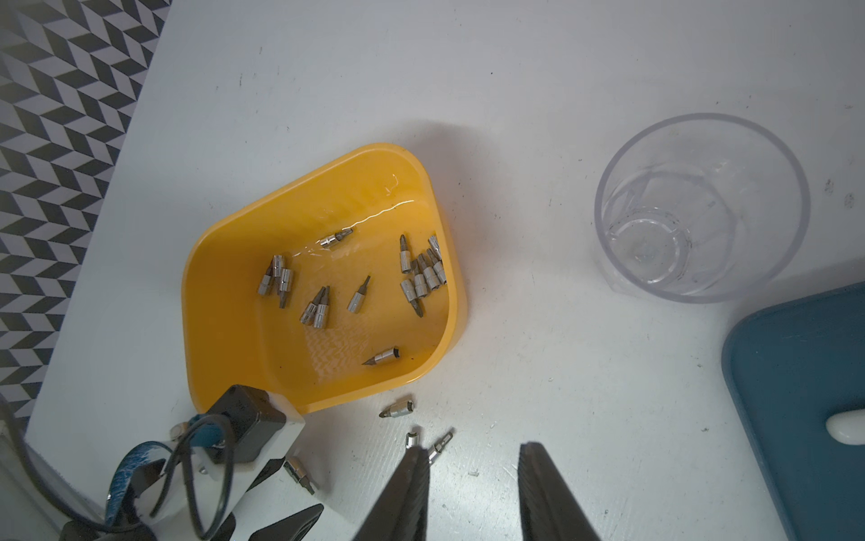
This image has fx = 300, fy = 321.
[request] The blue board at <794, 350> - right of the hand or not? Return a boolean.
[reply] True
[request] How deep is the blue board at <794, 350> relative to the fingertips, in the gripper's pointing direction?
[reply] Estimated 90 mm.
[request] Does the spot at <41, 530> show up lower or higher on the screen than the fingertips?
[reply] In the shot, the spot at <41, 530> appears lower than the fingertips.
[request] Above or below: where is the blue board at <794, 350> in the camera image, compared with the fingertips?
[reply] In the camera image, the blue board at <794, 350> is above the fingertips.
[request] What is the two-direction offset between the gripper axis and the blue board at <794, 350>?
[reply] It's 214 mm right and 34 mm down in the gripper's frame.
